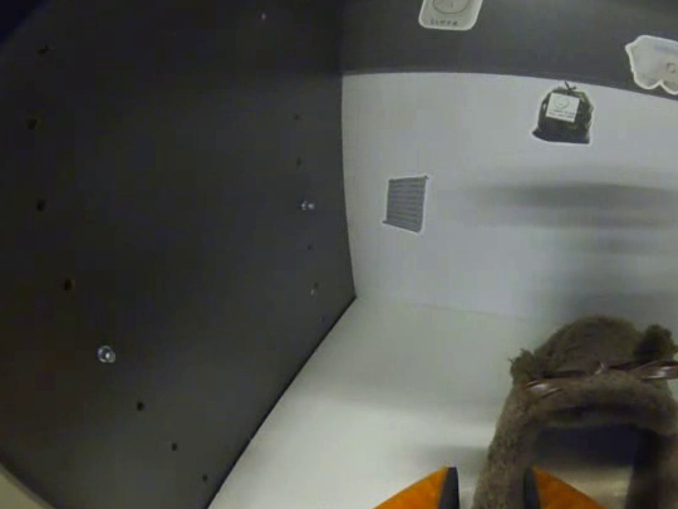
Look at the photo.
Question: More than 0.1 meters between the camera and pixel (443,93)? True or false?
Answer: true

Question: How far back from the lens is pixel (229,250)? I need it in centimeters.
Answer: Approximately 19.2 centimeters.

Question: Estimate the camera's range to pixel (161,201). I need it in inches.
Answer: The camera is 5.8 inches from pixel (161,201).

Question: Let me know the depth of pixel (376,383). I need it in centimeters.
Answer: 24.6 centimeters.

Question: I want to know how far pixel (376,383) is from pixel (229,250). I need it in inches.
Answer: They're about 5.3 inches apart.

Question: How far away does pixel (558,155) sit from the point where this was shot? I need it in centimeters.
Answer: Estimated at 22.0 centimeters.

